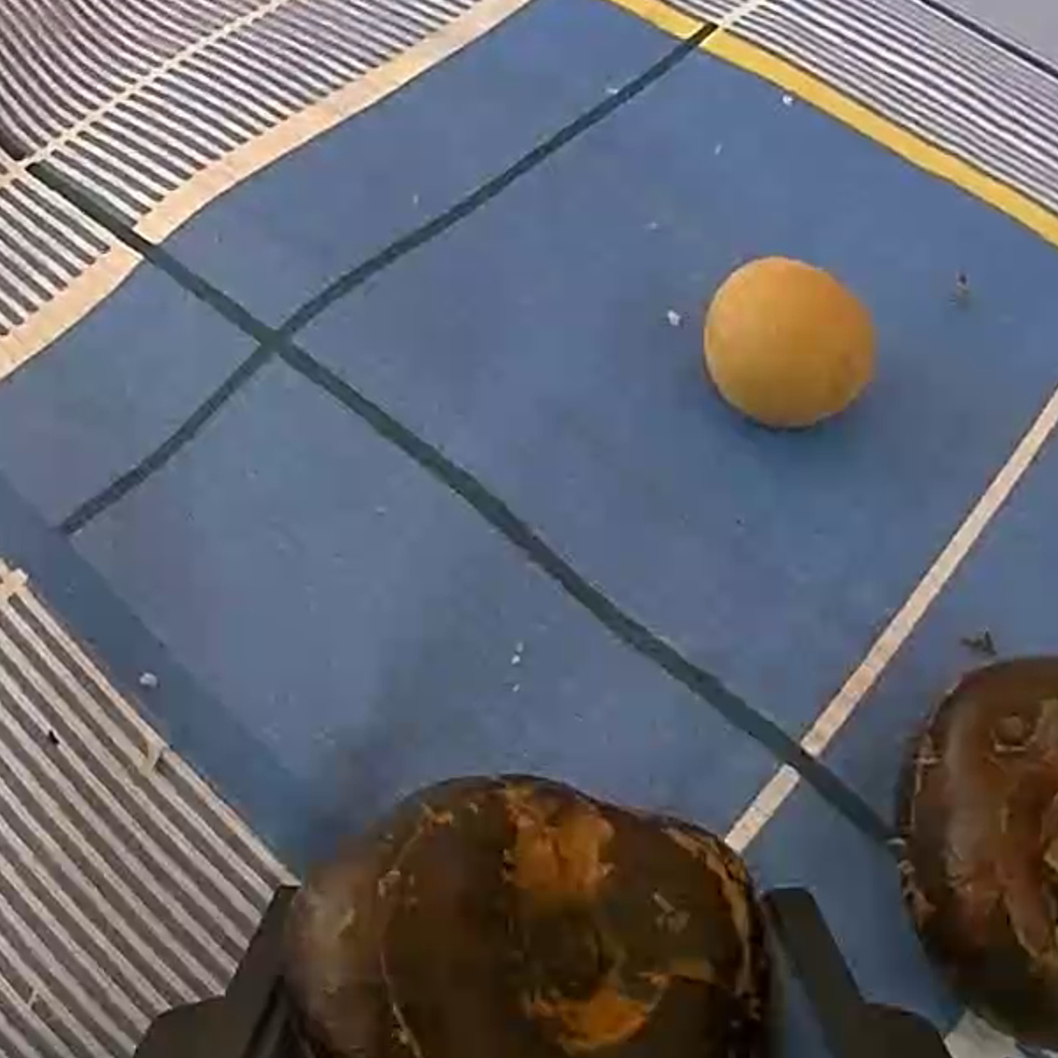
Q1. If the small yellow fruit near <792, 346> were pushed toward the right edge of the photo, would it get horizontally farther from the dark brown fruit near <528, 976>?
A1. Yes

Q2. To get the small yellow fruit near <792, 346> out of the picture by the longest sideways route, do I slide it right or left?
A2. Left

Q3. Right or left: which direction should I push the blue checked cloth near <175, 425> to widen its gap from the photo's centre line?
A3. Left

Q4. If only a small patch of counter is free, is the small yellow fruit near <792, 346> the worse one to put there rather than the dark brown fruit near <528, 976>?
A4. No

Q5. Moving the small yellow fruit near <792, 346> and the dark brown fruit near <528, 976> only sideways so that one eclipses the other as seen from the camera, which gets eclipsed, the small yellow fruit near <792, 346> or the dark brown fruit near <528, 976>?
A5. The small yellow fruit

